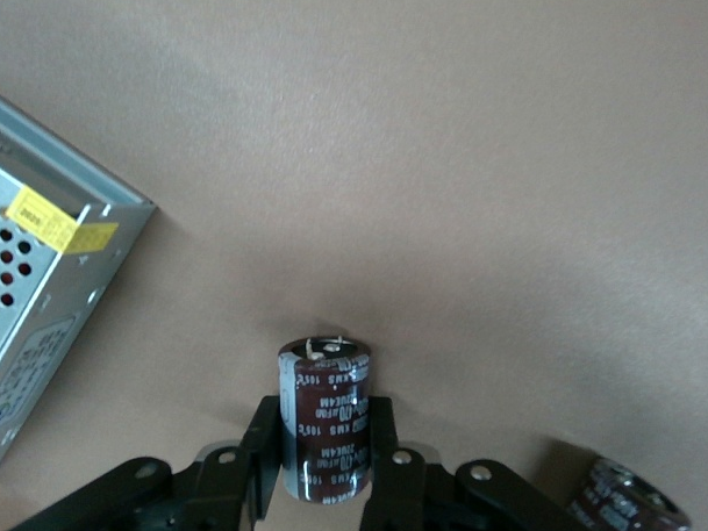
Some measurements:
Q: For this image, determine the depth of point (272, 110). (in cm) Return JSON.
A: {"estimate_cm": 15.3}
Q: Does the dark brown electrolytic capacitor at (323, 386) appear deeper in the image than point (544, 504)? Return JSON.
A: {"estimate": true}
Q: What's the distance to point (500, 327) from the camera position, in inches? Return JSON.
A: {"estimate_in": 6.3}
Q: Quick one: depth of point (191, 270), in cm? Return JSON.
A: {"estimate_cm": 16.2}
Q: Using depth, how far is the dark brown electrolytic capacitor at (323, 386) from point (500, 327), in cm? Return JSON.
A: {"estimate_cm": 6.8}
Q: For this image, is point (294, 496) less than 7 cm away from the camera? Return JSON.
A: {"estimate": false}
